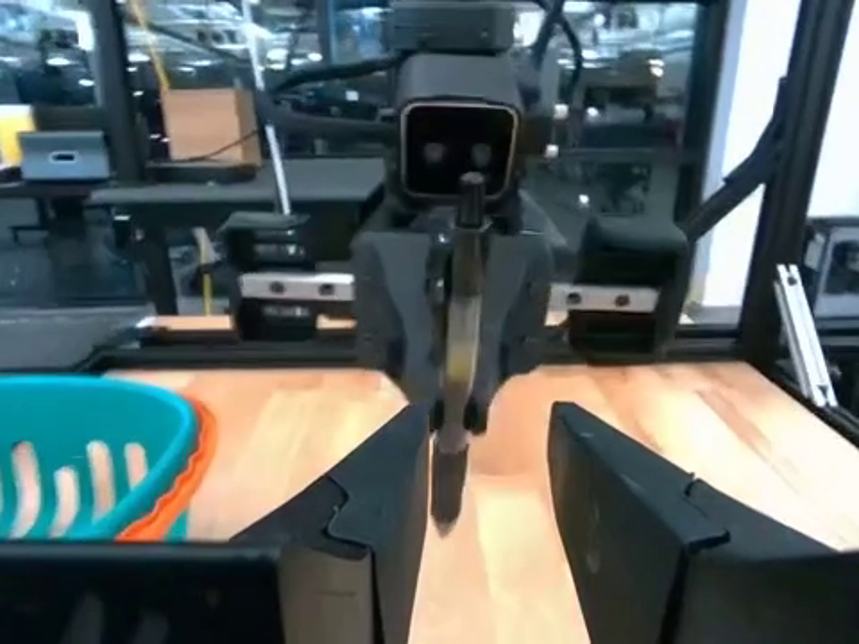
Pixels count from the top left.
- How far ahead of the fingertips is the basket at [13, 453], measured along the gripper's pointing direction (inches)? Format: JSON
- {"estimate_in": 9.2}
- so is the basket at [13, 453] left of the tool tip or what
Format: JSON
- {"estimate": true}
